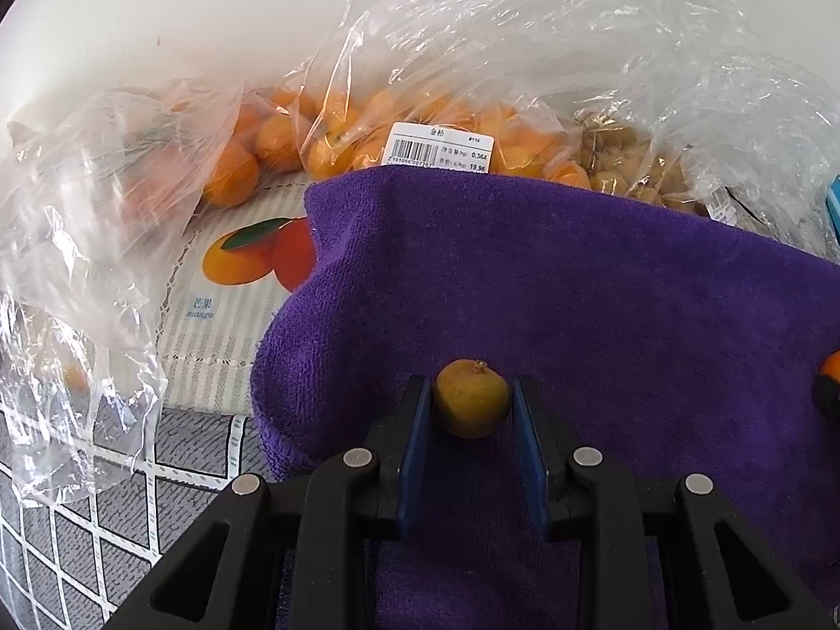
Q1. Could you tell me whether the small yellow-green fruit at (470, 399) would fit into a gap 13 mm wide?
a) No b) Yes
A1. a

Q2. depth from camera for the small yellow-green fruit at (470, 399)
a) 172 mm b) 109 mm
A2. b

